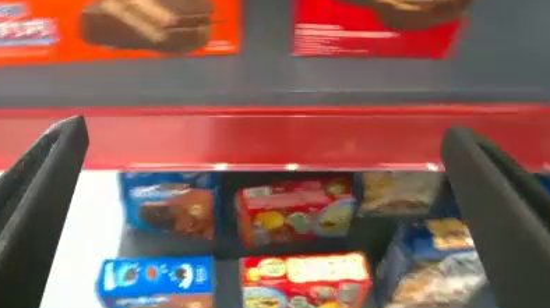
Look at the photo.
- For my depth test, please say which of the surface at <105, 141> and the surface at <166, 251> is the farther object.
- I'd go with the surface at <166, 251>.
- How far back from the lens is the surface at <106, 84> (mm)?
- Approximately 254mm.
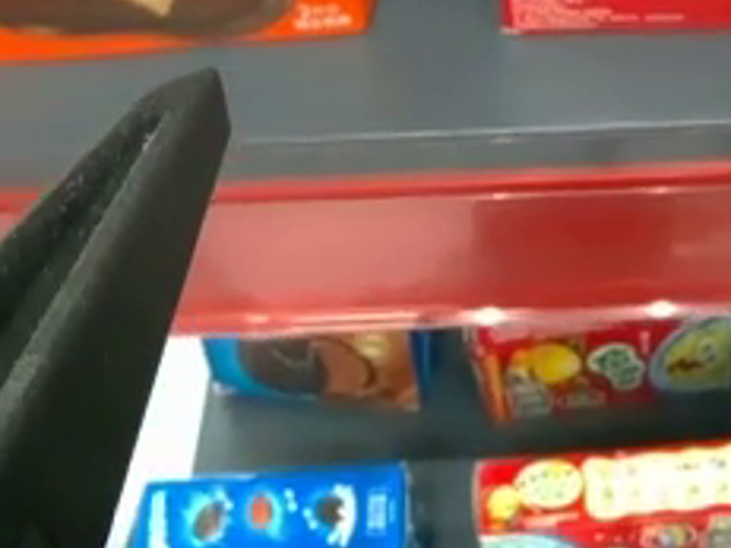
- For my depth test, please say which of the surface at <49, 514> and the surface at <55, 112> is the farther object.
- I'd go with the surface at <55, 112>.
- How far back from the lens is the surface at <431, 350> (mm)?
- Approximately 591mm.
